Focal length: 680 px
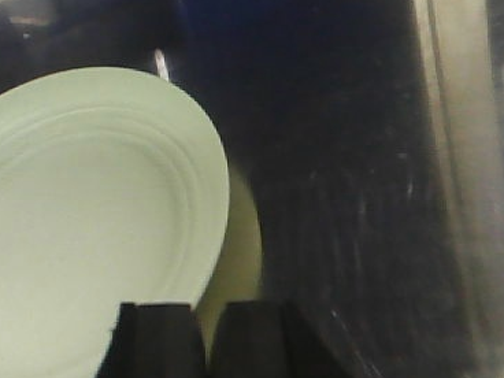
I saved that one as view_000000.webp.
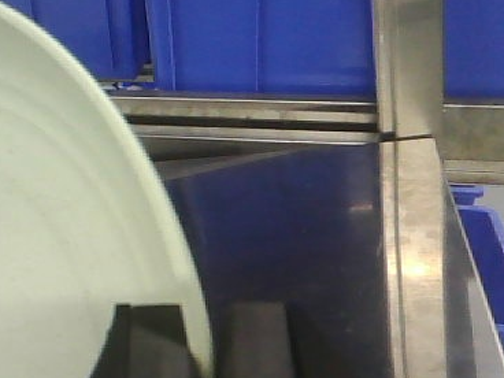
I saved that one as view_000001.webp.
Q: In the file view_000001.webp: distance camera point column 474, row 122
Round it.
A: It's roughly 75 cm from the lens.
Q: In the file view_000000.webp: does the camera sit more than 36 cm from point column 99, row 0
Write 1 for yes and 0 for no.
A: 1
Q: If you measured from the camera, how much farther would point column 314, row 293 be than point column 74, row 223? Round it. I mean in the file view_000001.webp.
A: It's 35 cm farther away.
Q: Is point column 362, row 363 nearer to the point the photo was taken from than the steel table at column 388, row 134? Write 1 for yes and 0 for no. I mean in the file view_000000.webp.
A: 1
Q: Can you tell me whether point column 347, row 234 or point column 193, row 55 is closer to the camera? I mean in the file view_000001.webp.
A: Point column 347, row 234 is in front.
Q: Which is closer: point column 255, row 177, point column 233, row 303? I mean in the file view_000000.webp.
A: Point column 233, row 303 is closer.
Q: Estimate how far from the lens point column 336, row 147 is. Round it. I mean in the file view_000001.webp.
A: I'd say 73 cm.
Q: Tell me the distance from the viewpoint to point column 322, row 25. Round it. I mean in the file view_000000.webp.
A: Approximately 42 cm.
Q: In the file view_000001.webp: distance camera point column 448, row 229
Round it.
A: 57 cm or so.
